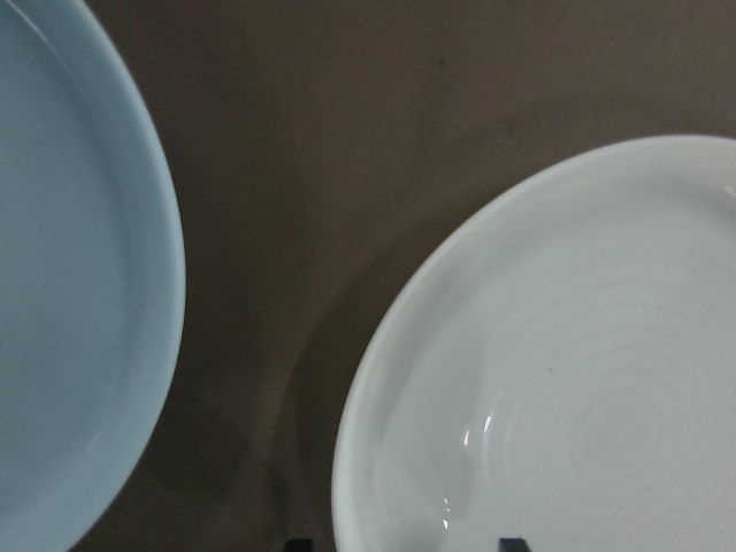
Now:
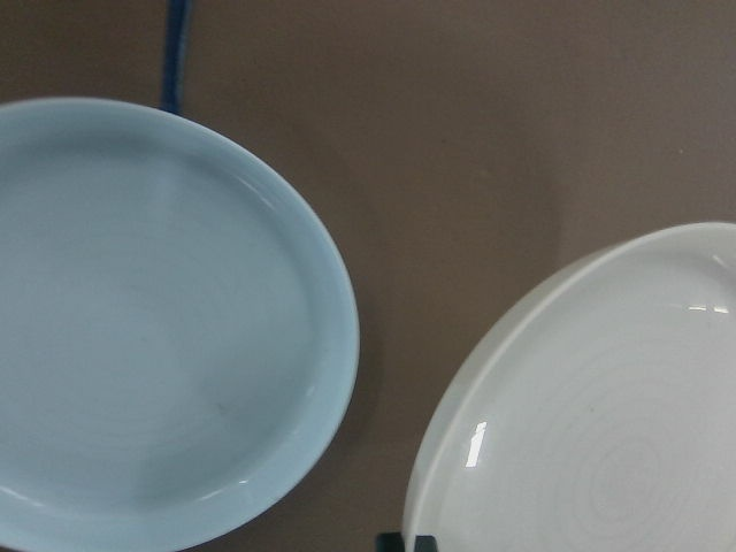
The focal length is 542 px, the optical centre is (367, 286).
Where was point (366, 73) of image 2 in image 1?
out of view
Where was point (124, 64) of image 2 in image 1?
out of view
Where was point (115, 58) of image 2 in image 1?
out of view
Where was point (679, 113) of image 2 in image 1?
out of view
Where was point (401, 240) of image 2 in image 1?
[330, 215]
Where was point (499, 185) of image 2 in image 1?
[520, 166]
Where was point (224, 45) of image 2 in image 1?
out of view
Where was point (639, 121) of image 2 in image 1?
out of view
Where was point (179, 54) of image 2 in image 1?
out of view
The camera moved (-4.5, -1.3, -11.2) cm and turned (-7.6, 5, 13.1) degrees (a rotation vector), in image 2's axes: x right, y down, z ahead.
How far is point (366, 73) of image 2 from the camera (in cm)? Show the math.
Match in image 1: out of view, so can't triangulate
Depth ~ 22.9 cm
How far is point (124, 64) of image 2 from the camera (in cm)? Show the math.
Match in image 1: out of view, so can't triangulate
Depth ~ 20.1 cm
